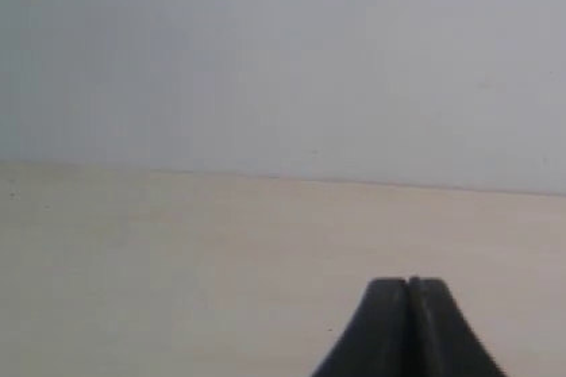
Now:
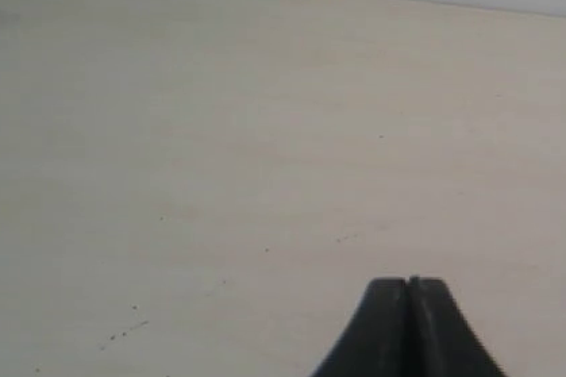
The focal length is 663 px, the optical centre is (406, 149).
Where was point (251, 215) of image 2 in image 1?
out of view
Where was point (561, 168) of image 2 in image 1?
[502, 351]
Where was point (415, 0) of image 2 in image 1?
[364, 184]
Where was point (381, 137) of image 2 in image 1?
[334, 331]
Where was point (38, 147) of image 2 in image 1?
[5, 369]
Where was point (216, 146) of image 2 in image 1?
[177, 354]
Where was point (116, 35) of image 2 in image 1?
[83, 242]
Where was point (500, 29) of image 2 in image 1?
[443, 208]
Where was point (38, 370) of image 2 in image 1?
out of view
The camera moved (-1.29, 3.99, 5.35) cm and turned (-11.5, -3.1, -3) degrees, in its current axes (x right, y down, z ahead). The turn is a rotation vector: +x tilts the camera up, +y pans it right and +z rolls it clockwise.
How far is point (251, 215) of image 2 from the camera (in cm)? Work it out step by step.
Same point in image 1: out of view, so can't triangulate
Depth by eye ≈ 38.6 cm
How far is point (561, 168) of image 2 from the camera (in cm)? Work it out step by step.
Same point in image 1: (502, 351)
Lens distortion: small
Without the rotation = (502, 351) rotated by (11.5, 3.1, 3) degrees = (527, 219)
Shift in y = 219 - 168 = 51 px
Pixels from centre = 219 - 149 = 70 px
Depth = (focal length * move down - pixels from centre * move ahead) / shift = (663 * 3.99 - 70 * 5.35) / 51 = (2645.37 - 374.5) / 51 = 2270.87 / 51 = 44.5 cm
